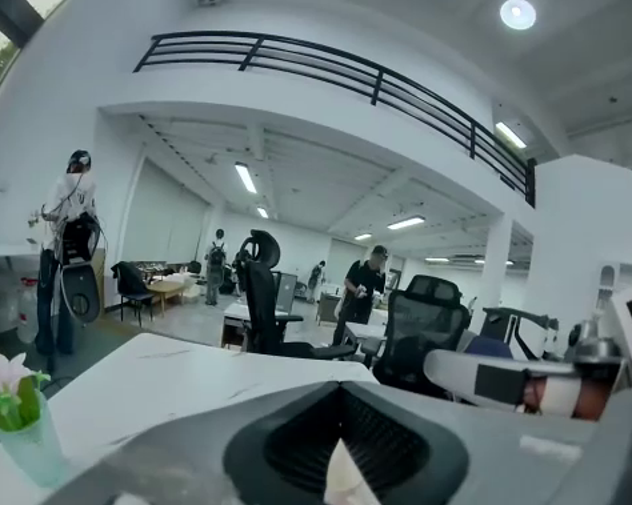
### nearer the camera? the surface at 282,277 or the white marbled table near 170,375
The white marbled table near 170,375.

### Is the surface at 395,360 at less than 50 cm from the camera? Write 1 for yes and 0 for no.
0

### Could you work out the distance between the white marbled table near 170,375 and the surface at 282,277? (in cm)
Around 371.9 cm.

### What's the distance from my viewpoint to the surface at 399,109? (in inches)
Around 80.4 in.

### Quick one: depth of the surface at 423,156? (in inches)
Around 73.8 in.

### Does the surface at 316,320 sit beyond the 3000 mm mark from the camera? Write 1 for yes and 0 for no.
1

